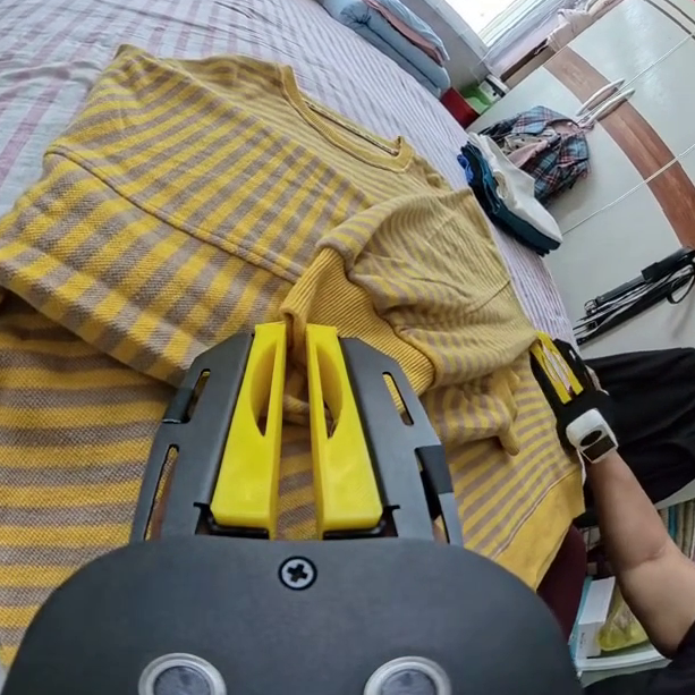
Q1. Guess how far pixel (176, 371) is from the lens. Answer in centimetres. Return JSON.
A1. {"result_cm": 12}

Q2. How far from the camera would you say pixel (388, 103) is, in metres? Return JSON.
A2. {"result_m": 0.59}

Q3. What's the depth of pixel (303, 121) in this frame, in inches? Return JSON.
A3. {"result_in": 12}

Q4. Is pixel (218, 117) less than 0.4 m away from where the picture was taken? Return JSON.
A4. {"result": true}

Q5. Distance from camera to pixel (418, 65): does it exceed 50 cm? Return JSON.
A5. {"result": true}

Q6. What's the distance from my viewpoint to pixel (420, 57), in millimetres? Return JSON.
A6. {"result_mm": 1011}

